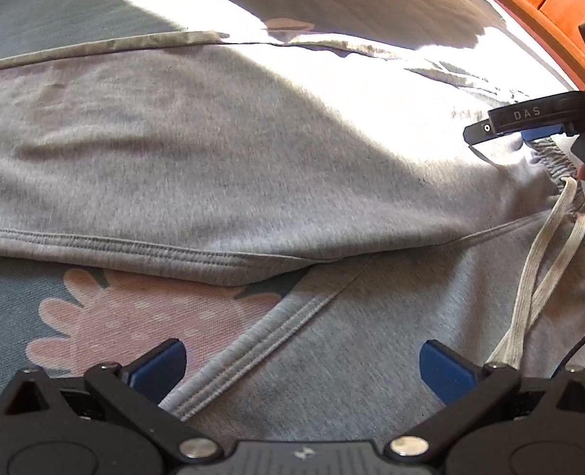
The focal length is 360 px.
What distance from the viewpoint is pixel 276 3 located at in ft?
1.171

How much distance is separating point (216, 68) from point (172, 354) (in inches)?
9.63

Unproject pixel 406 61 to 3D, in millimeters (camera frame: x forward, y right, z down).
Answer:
(338, 120, -190)

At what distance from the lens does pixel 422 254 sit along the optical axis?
23.4 cm

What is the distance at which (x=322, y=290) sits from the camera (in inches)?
8.14

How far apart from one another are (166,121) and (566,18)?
870 mm

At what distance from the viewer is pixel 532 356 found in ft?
0.710

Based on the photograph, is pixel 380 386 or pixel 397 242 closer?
pixel 380 386

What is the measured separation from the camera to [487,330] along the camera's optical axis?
8.68 inches

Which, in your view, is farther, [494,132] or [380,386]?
[494,132]

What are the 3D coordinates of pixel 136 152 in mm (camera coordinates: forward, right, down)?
(225, -107, -59)

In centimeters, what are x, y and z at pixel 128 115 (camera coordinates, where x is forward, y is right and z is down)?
(23.6, -12.1, -9.2)

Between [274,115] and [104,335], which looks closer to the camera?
[104,335]

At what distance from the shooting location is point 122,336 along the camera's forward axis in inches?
6.80

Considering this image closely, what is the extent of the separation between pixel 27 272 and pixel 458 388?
228mm

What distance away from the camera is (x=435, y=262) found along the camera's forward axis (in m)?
0.234

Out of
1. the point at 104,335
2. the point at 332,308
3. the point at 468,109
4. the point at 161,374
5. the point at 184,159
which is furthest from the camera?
the point at 468,109

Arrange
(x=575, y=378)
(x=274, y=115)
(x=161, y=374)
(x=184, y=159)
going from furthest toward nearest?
1. (x=274, y=115)
2. (x=184, y=159)
3. (x=161, y=374)
4. (x=575, y=378)

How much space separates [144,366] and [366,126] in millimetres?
241

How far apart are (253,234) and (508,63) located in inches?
21.34

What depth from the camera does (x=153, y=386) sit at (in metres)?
0.106

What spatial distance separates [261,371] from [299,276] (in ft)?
0.201

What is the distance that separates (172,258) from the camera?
0.193m
